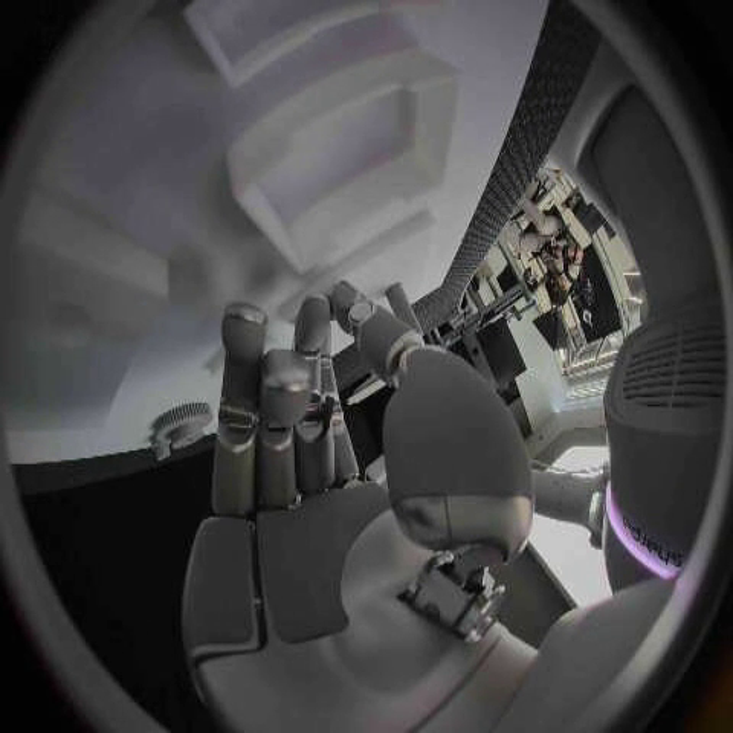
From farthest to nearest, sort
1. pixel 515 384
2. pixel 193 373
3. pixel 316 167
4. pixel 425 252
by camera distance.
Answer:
pixel 515 384
pixel 425 252
pixel 193 373
pixel 316 167

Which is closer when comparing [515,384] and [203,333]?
[203,333]

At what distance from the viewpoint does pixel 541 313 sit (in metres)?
2.107

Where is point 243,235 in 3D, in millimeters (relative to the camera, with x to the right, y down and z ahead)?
(-48, -42, 69)

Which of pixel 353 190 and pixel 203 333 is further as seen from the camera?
pixel 203 333

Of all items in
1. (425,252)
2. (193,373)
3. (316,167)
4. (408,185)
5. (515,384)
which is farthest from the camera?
(515,384)

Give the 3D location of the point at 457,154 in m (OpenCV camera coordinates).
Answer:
(0.051, -0.090, 0.080)

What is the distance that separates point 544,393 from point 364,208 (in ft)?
11.220

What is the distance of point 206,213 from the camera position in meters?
0.051

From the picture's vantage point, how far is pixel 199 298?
0.255ft

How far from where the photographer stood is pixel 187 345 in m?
0.095

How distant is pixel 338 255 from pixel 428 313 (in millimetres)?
320

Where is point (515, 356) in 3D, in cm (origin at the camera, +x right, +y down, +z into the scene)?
(88.5, -4.0, 98.0)

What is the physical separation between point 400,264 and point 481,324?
118.8cm

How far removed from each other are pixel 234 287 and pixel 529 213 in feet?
7.602

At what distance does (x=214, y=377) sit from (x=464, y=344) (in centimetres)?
120.1

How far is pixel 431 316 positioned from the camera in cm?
43.8

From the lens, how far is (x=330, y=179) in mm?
68

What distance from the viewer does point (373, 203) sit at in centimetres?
8.0

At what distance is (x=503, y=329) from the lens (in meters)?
1.035

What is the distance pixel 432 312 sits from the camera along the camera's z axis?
1.324ft

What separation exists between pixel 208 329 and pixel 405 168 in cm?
12.5
